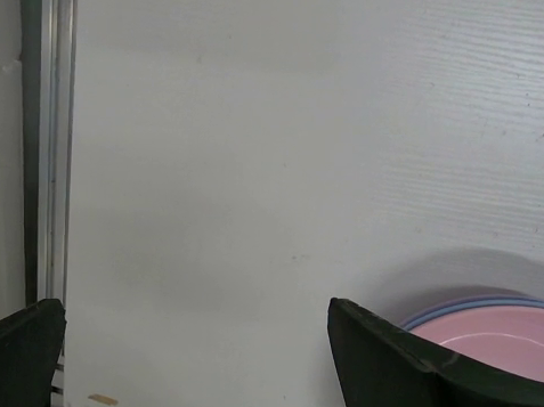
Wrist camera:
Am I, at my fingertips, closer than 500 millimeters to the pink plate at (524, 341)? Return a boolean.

True

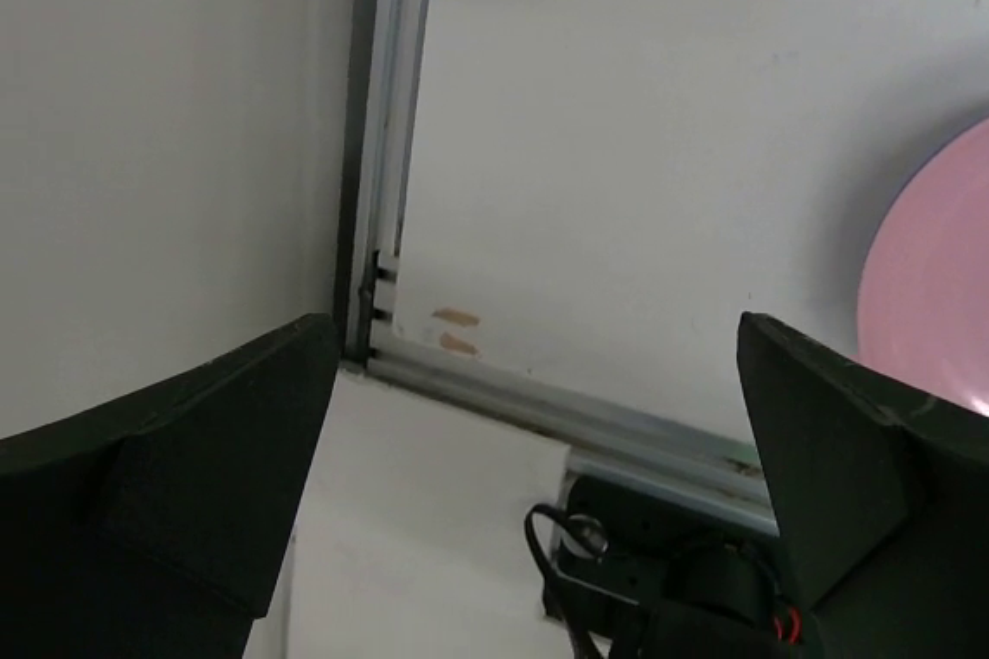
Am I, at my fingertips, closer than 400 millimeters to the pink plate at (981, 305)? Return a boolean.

True

